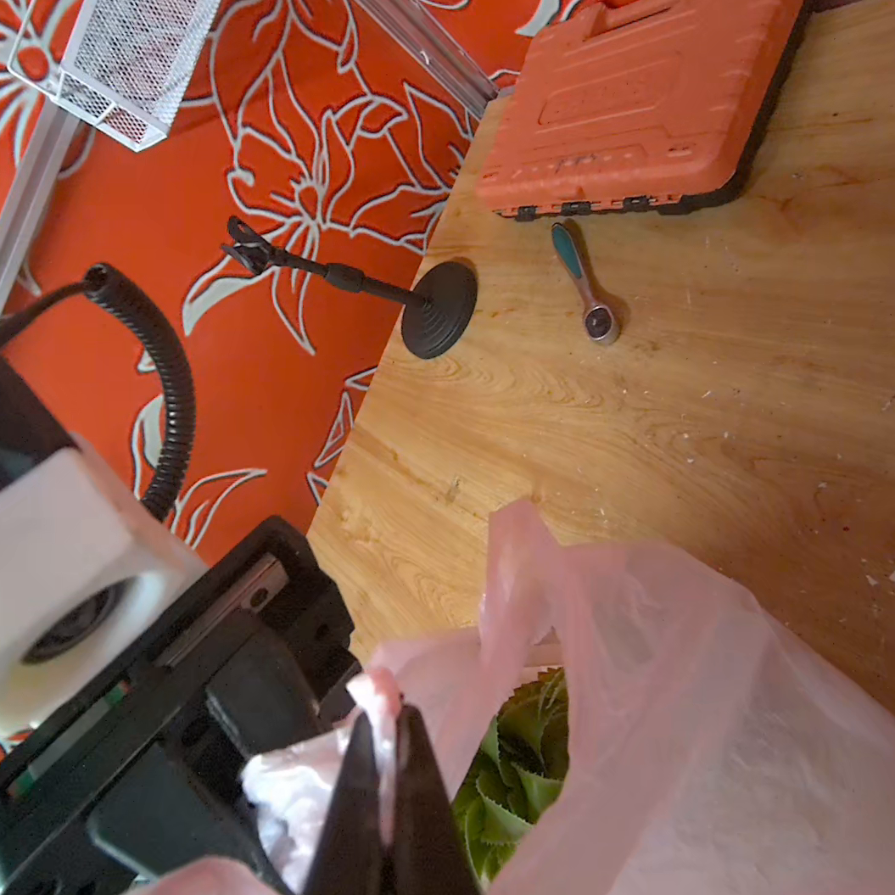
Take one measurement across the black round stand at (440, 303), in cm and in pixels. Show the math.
Physical span ≈ 11.4 cm
Edges: (417, 356), (459, 264)
Span in pixels = √((459 - 417)² + (356 - 264)²) = 101 px
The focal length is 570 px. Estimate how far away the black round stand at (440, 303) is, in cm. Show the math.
Depth = focal length · physical span / span in pixels = 570 · 11.4 / 101 = 64.3 cm
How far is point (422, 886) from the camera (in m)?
0.062
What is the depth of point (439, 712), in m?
0.204
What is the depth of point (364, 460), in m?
0.723
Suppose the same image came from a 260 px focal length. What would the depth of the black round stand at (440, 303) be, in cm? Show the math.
Depth = focal length · physical span / span in pixels = 260 · 11.4 / 101 = 29.3 cm
